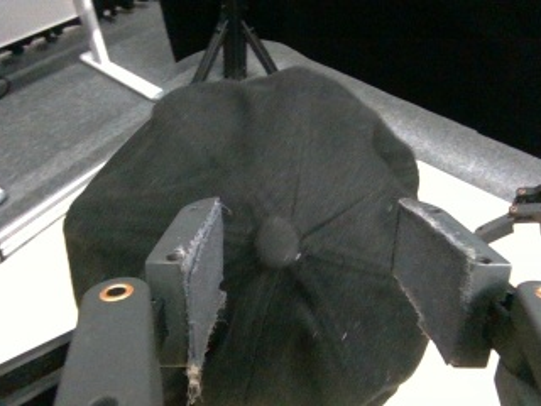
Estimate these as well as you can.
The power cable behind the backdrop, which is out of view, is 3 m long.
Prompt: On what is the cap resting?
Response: The cap is resting on a white surface.

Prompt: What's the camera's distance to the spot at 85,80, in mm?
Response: 1732 millimetres.

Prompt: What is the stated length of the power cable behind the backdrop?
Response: 3 m

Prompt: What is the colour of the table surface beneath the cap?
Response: White

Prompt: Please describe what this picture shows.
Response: A dark fabric cap with a round button at its centre rests on a white surface between two worn gripper fingers, with a grey floor, a black backdrop and the legs of a stand in the background.

